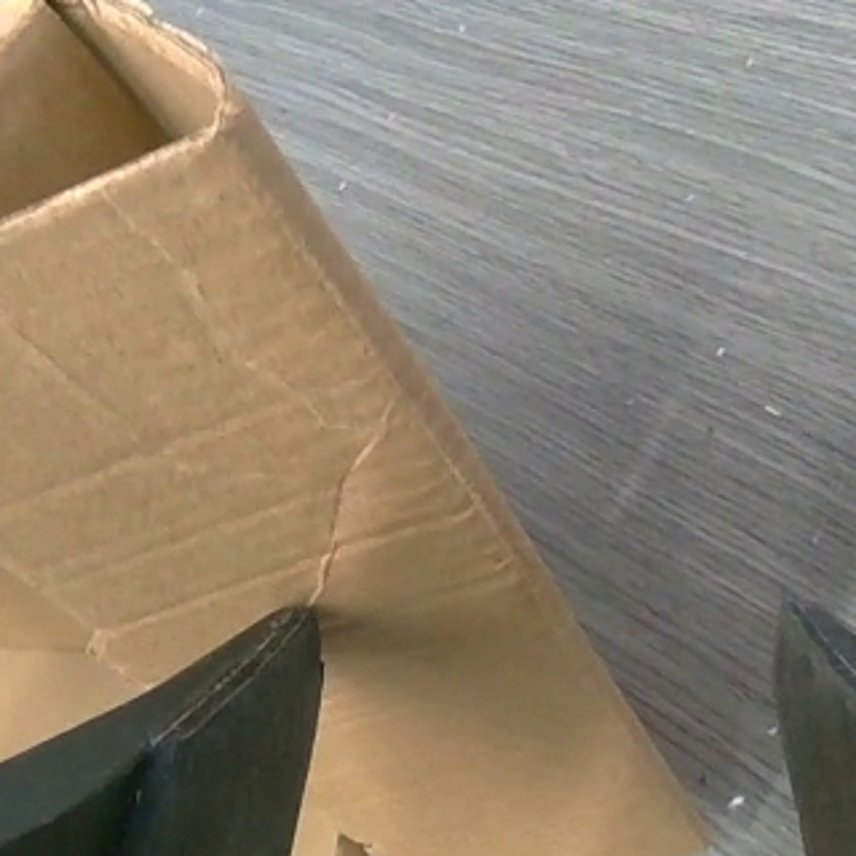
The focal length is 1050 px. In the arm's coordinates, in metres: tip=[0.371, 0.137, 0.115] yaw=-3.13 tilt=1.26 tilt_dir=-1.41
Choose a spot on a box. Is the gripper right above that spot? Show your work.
Box: pixel (70, 405)
Going straight down, the gripper lands at: (538, 622)
Gap right in the image ~ -0.026 m
Gap up in the image ~ 0.013 m
Image right, in the arm's axes = (cos(yaw), sin(yaw)) = (cos(-3.13), sin(-3.13)) = (-1.000, -0.012)
Image up, in the arm's axes = (-sin(yaw), cos(yaw)) = (0.012, -1.000)
Move = gap right * image right + gap up * image up = -0.026 * (-1.000, -0.012) + 0.013 * (0.012, -1.000) = (0.026, -0.013) m
Target = tip + move = (0.371, 0.137) + (0.026, -0.013) = (0.397, 0.124) m
Length of the move = sqrt(0.026**2 + (-0.013)**2) = 0.029 m
Lined up (within 0.02 m)? 0.029 >= 0.02, so no
